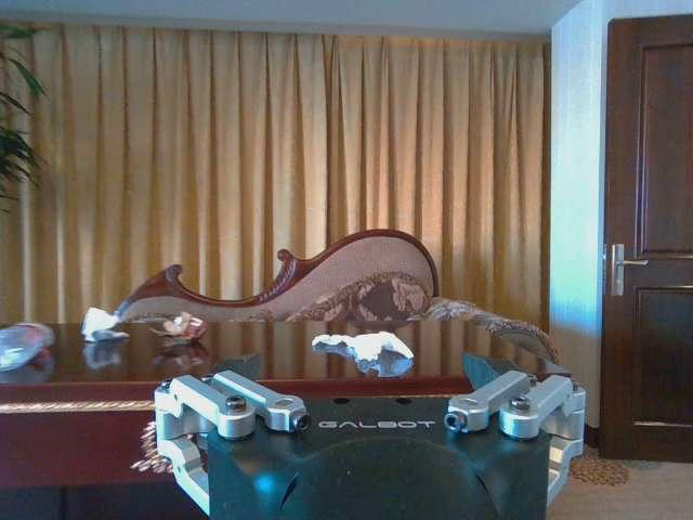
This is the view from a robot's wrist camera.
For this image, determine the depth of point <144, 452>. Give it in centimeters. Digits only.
60.0

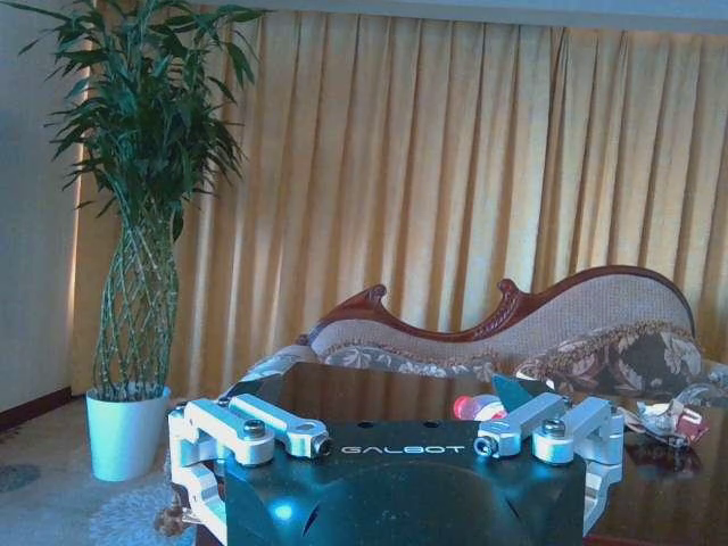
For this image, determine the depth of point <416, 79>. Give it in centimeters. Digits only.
247.8

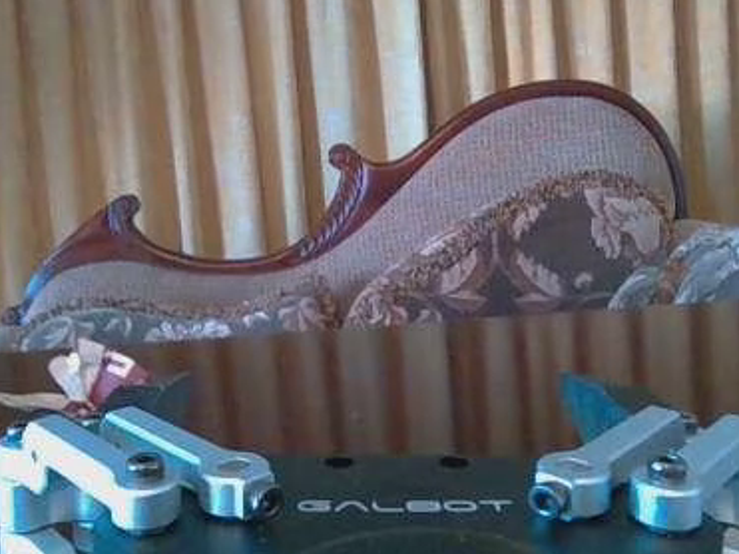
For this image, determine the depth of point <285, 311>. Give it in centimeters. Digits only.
173.8

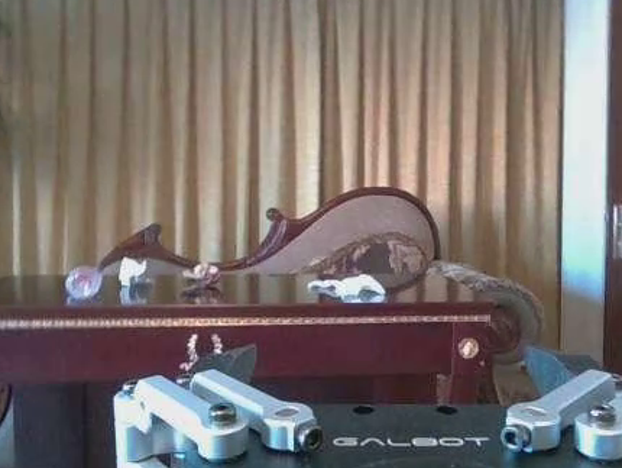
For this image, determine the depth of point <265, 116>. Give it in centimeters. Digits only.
326.1

